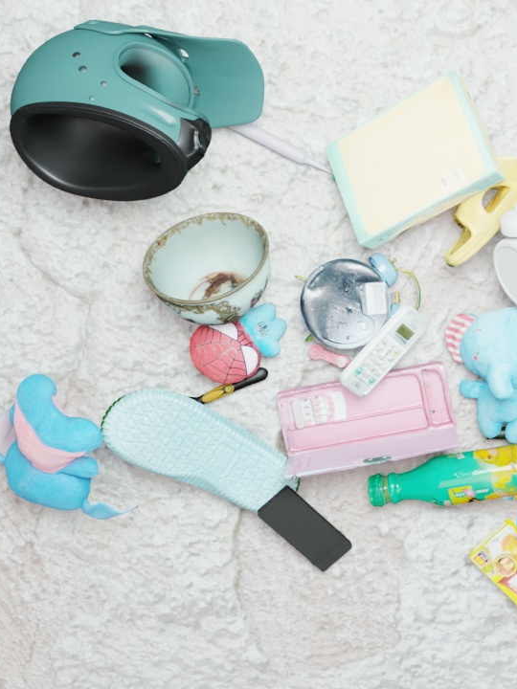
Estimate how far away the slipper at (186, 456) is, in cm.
117.2
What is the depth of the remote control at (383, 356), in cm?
112.3
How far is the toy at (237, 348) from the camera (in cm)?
115.4
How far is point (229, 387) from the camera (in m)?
1.173
